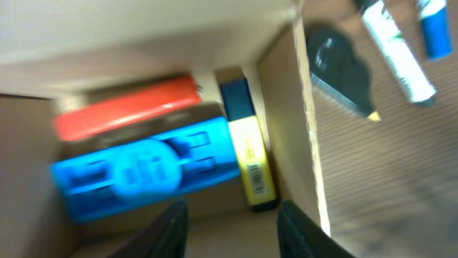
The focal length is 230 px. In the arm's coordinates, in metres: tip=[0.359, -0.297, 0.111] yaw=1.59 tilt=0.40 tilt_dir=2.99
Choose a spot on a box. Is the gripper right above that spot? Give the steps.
Box: at (212, 36)
Spot straight below the gripper: (220, 161)
Gap right in the picture ≈ -0.006 m
Gap up in the picture ≈ 0.080 m
Picture right, in the arm's axes = (cos(yaw), sin(yaw)) = (cos(1.59), sin(1.59)) = (-0.019, 1.000)
Picture up, in the arm's axes = (-sin(yaw), cos(yaw)) = (-1.000, -0.019)
Move = gap right × picture right + gap up × picture up = -0.006 × (-0.019, 1.000) + 0.080 × (-1.000, -0.019) = (-0.080, -0.008) m
Target = tip + move = (0.359, -0.297) + (-0.080, -0.008) = (0.279, -0.305) m
Distance to move = √((-0.080)² + (-0.008)²) = 0.080 m
Lined up (within 0.02 m)? 0.080 ≥ 0.02, so no
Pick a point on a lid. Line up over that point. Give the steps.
Lid: at (236, 94)
Spot straight below the gripper: (220, 161)
Gap right in the picture ≈ 0.013 m
Gap up in the picture ≈ 0.057 m
Picture right, in the arm's axes = (cos(yaw), sin(yaw)) = (cos(1.59), sin(1.59)) = (-0.019, 1.000)
Picture up, in the arm's axes = (-sin(yaw), cos(yaw)) = (-1.000, -0.019)
Move = gap right × picture right + gap up × picture up = 0.013 × (-0.019, 1.000) + 0.057 × (-1.000, -0.019) = (-0.057, 0.012) m
Target = tip + move = (0.359, -0.297) + (-0.057, 0.012) = (0.302, -0.285) m
Distance to move = √((-0.057)² + 0.012²) = 0.058 m
Lined up before moving (within 0.02 m)? 0.058 ≥ 0.02, so no
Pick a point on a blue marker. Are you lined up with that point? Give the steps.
Blue marker: at (436, 45)
Spot straight below the gripper: (220, 161)
Gap right in the picture ≈ 0.190 m
Gap up in the picture ≈ 0.102 m
Picture right, in the arm's axes = (cos(yaw), sin(yaw)) = (cos(1.59), sin(1.59)) = (-0.019, 1.000)
Picture up, in the arm's axes = (-sin(yaw), cos(yaw)) = (-1.000, -0.019)
Move = gap right × picture right + gap up × picture up = 0.190 × (-0.019, 1.000) + 0.102 × (-1.000, -0.019) = (-0.106, 0.188) m
Target = tip + move = (0.359, -0.297) + (-0.106, 0.188) = (0.253, -0.109) m
Distance to move = √((-0.106)² + 0.188²) = 0.216 m
Lined up (within 0.02 m)? 0.216 ≥ 0.02, so no
